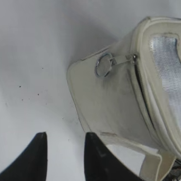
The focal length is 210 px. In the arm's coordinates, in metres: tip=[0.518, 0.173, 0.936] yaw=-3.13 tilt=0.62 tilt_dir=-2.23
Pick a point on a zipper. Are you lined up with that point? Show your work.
Zipper: pixel (138, 78)
Going straight down, the gripper lands at: (12, 130)
Gap right in the image ≈ 0.089 m
Gap up in the image ≈ 0.056 m
Image right, in the arm's axes = (cos(yaw), sin(yaw)) = (cos(-3.13), sin(-3.13)) = (-1.000, -0.012)
Image up, in the arm's axes = (-sin(yaw), cos(yaw)) = (0.012, -1.000)
Move = gap right × image right + gap up × image up = 0.089 × (-1.000, -0.012) + 0.056 × (0.012, -1.000) = (-0.088, -0.057) m
Target = tip + move = (0.518, 0.173) + (-0.088, -0.057) = (0.430, 0.116) m
Length of the move = √((-0.088)² + (-0.057)²) = 0.105 m
Lined up (within 0.02 m)? 0.105 ≥ 0.02, so no
